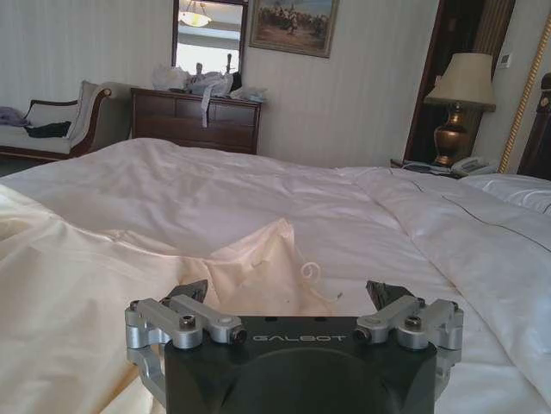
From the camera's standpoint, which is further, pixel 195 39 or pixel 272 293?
pixel 195 39

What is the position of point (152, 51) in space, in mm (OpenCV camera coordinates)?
(-1196, -1589, 3362)

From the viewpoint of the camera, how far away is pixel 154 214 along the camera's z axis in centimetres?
70.9

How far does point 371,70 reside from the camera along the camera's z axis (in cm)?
341.1

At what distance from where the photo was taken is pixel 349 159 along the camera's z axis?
367.6cm

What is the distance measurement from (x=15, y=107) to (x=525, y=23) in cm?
449.4

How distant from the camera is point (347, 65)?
3.40 meters

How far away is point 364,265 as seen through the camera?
0.61m

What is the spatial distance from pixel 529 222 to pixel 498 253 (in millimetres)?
264

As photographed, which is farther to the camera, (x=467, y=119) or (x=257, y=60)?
(x=257, y=60)

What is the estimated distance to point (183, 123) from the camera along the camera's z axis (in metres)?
3.08

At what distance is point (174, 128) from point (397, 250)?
2.79 metres

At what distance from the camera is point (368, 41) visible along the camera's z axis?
3.33 meters

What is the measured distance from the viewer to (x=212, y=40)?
3292 mm

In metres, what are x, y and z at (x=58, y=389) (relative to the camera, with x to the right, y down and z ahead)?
(-0.192, 0.161, 0.300)

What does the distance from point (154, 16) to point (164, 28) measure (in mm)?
137

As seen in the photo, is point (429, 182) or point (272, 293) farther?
point (429, 182)

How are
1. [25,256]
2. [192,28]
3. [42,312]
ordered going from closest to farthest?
[42,312], [25,256], [192,28]

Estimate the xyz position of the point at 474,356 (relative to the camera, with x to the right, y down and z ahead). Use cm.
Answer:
(24.1, 17.4, 39.6)

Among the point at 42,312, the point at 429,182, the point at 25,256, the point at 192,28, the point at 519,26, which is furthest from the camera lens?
the point at 192,28

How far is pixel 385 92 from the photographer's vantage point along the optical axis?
3472 millimetres

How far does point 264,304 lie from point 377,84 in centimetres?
349.6

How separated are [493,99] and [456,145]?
1.110ft
